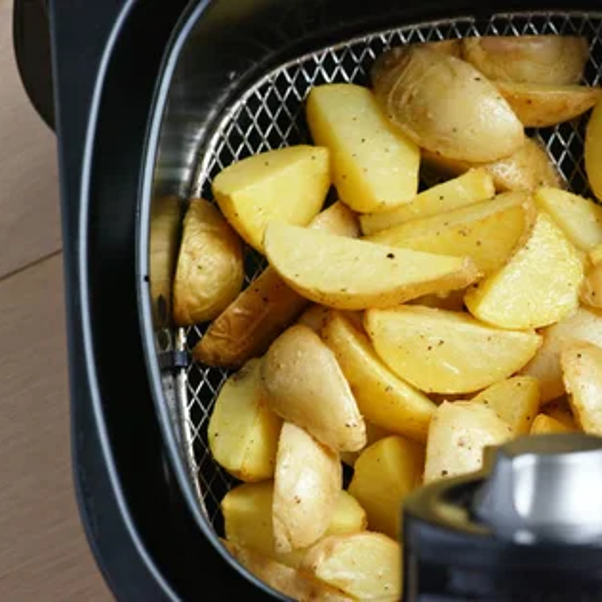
Please report the distance between the lens and the browned potato wedge @ (361, 269).
1. 19.9 cm
2. 34.7 cm
3. 60.3 cm
3
What's the range from the camera to the spot at pixel (404, 261)?
1. 60.3 cm
2. 86.3 cm
1
What distance is the spot at pixel (368, 332) from the camera at?
1. 60.6 cm
2. 196.7 cm
3. 109.2 cm
1
What depth does the camera see the spot at pixel (450, 145) at?
1. 115.0 cm
2. 62.4 cm
2
What's the distance from my viewpoint to the spot at pixel (39, 482)?
1. 44.7 cm
2. 69.0 cm
2
Give an estimate of the distance between the browned potato wedge @ (361, 269) and the spot at pixel (368, 332).
1.8 cm
